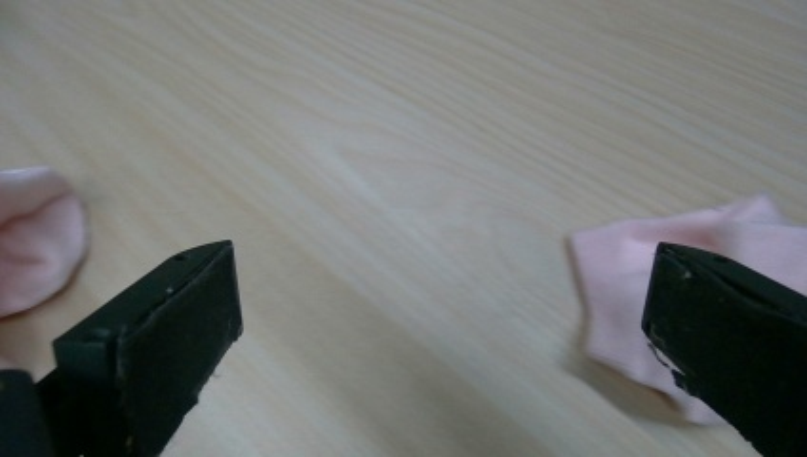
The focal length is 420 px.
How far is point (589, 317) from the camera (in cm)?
17.8
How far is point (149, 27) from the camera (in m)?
0.29
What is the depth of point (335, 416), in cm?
16.6
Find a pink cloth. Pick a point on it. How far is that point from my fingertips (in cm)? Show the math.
Where the fingertips would meet: pixel (435, 252), depth: about 11.2 cm
Pink cloth: pixel (42, 221), depth: about 20.2 cm
Forward = object depth - fingertip depth = 20.2 - 11.2 = 9.0 cm
Right of the fingertips: about -18.6 cm
Down from the fingertips: about -1.0 cm
Straight-line distance = sqrt(forward^2 + right^2 + down^2) = sqrt(9.0^2 + (-18.6)^2 + (-1.0)^2) = 20.7 cm
